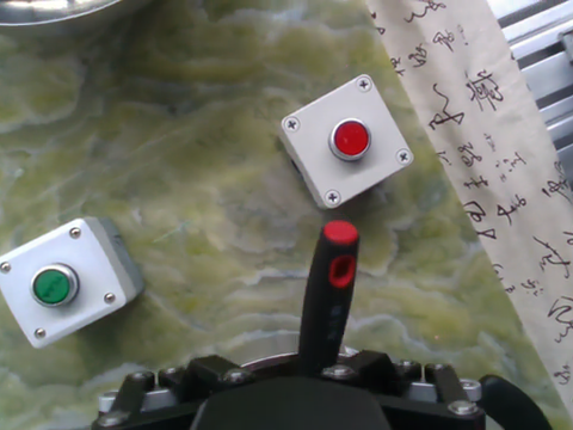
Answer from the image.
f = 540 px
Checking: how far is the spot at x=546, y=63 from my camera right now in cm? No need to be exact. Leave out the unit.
48
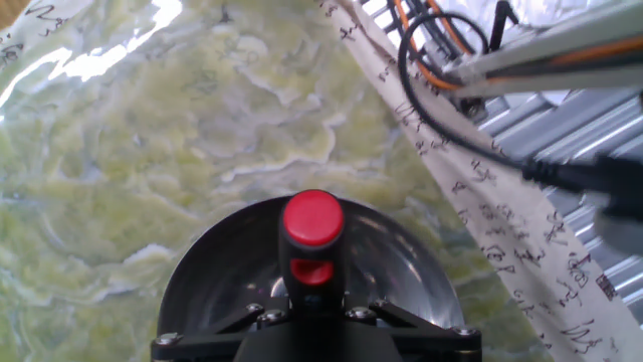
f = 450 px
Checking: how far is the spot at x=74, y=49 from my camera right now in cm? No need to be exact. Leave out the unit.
51
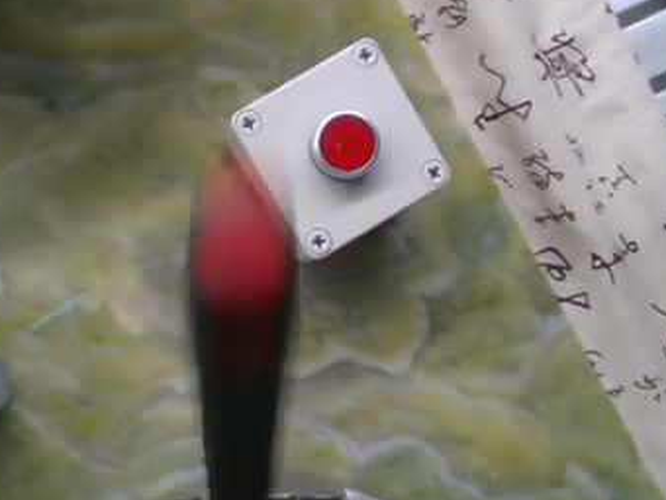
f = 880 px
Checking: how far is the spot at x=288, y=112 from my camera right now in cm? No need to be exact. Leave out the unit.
38
